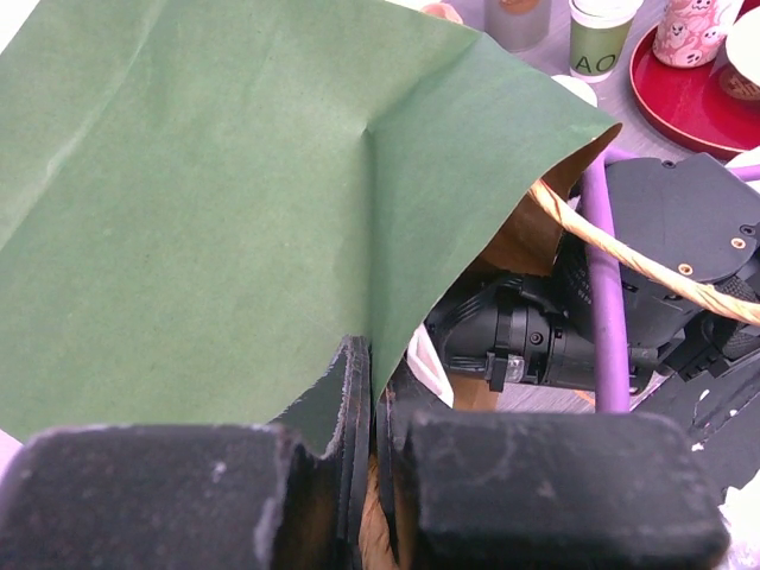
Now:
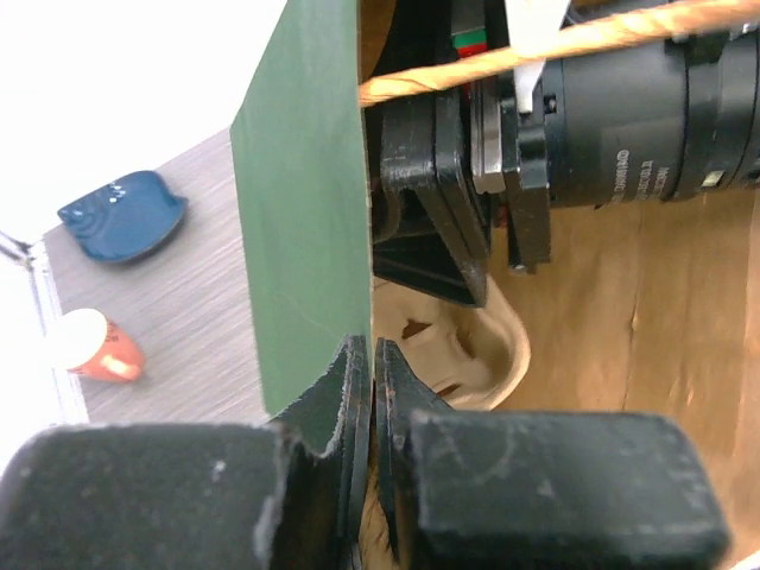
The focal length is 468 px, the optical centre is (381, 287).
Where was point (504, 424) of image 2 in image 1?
on the gripper
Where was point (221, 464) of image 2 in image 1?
on the gripper
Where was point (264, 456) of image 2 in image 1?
on the gripper
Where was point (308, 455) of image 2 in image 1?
on the gripper
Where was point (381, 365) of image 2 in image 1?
on the gripper
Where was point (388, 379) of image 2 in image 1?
on the gripper
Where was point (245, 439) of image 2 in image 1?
on the gripper
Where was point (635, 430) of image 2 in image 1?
on the gripper
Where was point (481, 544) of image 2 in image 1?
on the gripper
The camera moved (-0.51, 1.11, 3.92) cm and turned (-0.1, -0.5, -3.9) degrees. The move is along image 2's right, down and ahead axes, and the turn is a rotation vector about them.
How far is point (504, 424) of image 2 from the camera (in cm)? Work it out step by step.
Same point in image 1: it moves with the camera, so can't triangulate
Depth by eye ≈ 3.4 cm
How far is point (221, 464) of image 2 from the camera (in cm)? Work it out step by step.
Same point in image 1: it moves with the camera, so can't triangulate
Depth by eye ≈ 3.2 cm
